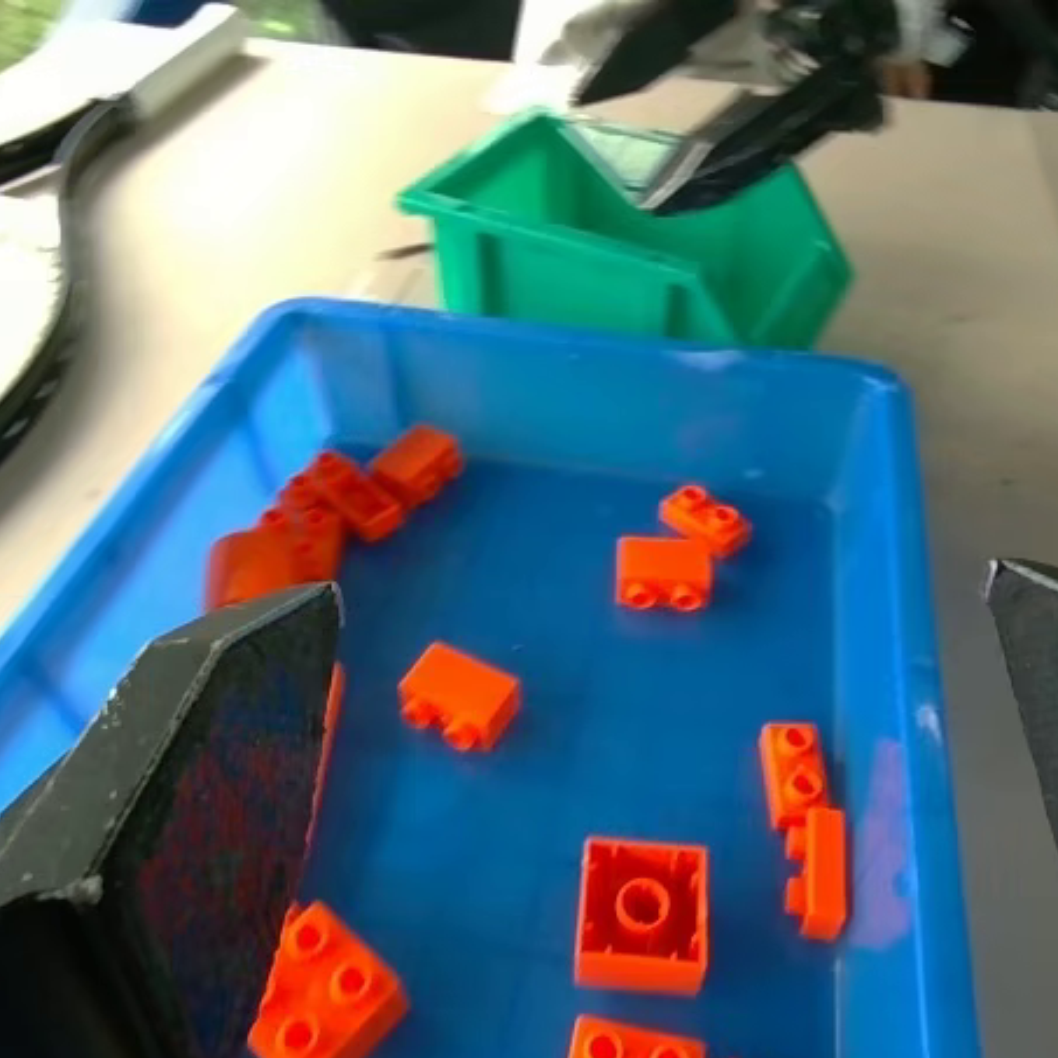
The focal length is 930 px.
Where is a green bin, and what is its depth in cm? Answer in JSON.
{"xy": [538, 258], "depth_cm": 34.9}
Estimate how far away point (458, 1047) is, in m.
0.212
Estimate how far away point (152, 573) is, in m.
0.275
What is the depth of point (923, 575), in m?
0.237
